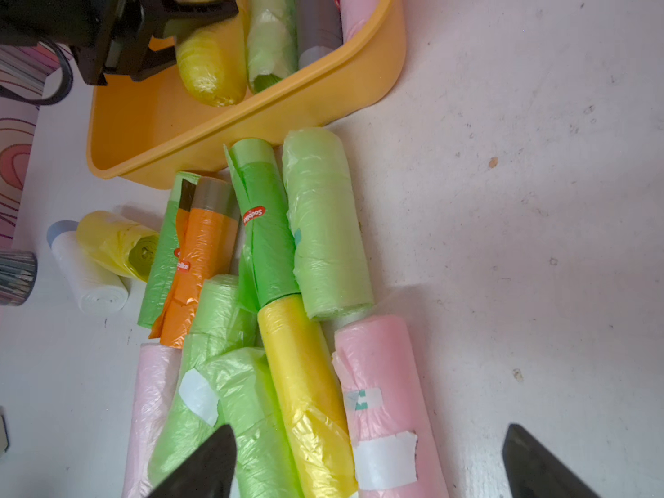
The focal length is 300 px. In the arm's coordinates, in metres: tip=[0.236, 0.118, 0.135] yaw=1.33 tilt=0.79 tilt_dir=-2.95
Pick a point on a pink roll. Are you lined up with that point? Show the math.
Pink roll: at (386, 397)
Where the gripper would land, going straight down: (442, 392)
Error right in the picture ≈ -0.026 m
Error up in the picture ≈ 0.001 m
Picture right, in the arm's axes = (cos(yaw), sin(yaw)) = (cos(1.33), sin(1.33)) = (0.238, 0.971)
Picture up, in the arm's axes = (-sin(yaw), cos(yaw)) = (-0.971, 0.238)
Move = error right · picture right + error up · picture up = -0.026 · (0.238, 0.971) + 0.001 · (-0.971, 0.238) = (-0.007, -0.025) m
Target = tip + move = (0.236, 0.118) + (-0.007, -0.025) = (0.229, 0.093) m
Distance to move = √((-0.007)² + (-0.025)²) = 0.026 m
Lined up (within 0.02 m)? 0.026 ≥ 0.02, so no
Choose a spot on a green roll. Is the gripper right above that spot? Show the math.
Green roll: at (269, 46)
Where the gripper would land, going straight down: (442, 392)
Error right in the picture ≈ -0.122 m
Error up in the picture ≈ 0.261 m
Picture right, in the arm's axes = (cos(yaw), sin(yaw)) = (cos(1.33), sin(1.33)) = (0.238, 0.971)
Picture up, in the arm's axes = (-sin(yaw), cos(yaw)) = (-0.971, 0.238)
Move = error right · picture right + error up · picture up = -0.122 · (0.238, 0.971) + 0.261 · (-0.971, 0.238) = (-0.282, -0.056) m
Target = tip + move = (0.236, 0.118) + (-0.282, -0.056) = (-0.046, 0.062) m
Distance to move = √((-0.282)² + (-0.056)²) = 0.288 m
Lined up (within 0.02 m)? 0.288 ≥ 0.02, so no
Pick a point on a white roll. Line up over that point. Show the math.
White roll: at (87, 275)
Where the gripper would land, going straight down: (442, 392)
Error right in the picture ≈ -0.395 m
Error up in the picture ≈ 0.102 m
Picture right, in the arm's axes = (cos(yaw), sin(yaw)) = (cos(1.33), sin(1.33)) = (0.238, 0.971)
Picture up, in the arm's axes = (-sin(yaw), cos(yaw)) = (-0.971, 0.238)
Move = error right · picture right + error up · picture up = -0.395 · (0.238, 0.971) + 0.102 · (-0.971, 0.238) = (-0.193, -0.359) m
Target = tip + move = (0.236, 0.118) + (-0.193, -0.359) = (0.043, -0.241) m
Distance to move = √((-0.193)² + (-0.359)²) = 0.408 m
Lined up before the move (within 0.02 m)? 0.408 ≥ 0.02, so no
